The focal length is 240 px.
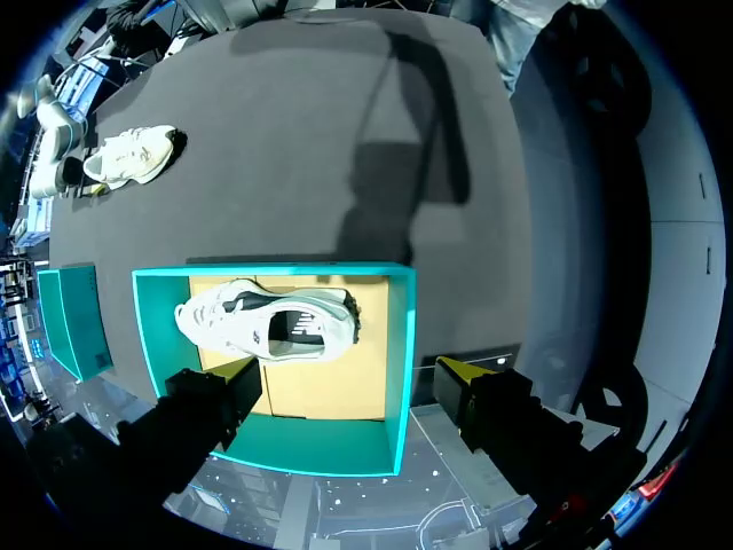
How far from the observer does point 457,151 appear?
355 millimetres

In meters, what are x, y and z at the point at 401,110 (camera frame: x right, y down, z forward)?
(0.073, -0.283, 0.345)

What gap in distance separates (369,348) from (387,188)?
0.256 metres

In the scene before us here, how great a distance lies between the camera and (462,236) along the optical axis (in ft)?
1.213

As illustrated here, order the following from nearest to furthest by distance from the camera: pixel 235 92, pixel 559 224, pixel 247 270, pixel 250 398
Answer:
pixel 250 398, pixel 247 270, pixel 235 92, pixel 559 224

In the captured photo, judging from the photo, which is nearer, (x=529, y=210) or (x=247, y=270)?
(x=247, y=270)

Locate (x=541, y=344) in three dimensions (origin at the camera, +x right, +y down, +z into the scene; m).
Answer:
(0.388, 0.149, 0.394)

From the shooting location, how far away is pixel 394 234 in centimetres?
36.7

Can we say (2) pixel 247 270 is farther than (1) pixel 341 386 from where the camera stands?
No

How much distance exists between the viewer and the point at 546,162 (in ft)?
1.170

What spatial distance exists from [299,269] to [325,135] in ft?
0.827

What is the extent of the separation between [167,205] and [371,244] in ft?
1.331

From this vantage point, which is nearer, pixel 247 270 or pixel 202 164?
pixel 247 270

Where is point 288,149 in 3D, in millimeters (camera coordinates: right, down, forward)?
(-117, -206, 350)

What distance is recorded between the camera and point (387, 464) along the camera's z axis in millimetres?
278

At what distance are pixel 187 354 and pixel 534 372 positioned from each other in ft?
2.312

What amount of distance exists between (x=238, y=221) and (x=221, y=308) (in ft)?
0.493

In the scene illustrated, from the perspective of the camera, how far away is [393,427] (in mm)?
295

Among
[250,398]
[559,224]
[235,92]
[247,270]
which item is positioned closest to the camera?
[250,398]

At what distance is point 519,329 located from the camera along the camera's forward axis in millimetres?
389

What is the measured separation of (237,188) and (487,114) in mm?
484

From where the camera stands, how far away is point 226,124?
0.341 m

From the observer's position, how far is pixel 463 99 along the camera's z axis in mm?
342
